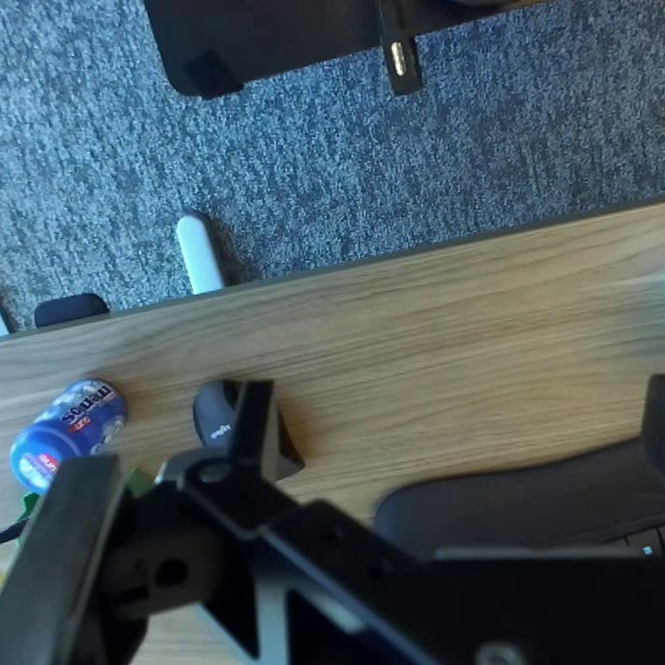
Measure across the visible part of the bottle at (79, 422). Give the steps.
True size ≈ 10.3 cm
Edges: (19, 481), (115, 388)
Size in pixels = √((115 - 19)² + (481 - 388)²) = 134 px
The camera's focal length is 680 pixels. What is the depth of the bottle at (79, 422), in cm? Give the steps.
Distance from the camera = focal length · true size / size in pixels = 680 · 10.3 / 134 = 52.3 cm
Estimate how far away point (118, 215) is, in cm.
131.4
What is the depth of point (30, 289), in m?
1.408
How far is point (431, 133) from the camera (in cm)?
116.7
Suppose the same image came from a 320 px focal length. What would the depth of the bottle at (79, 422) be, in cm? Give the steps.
Distance from the camera = focal length · true size / size in pixels = 320 · 10.3 / 134 = 24.6 cm
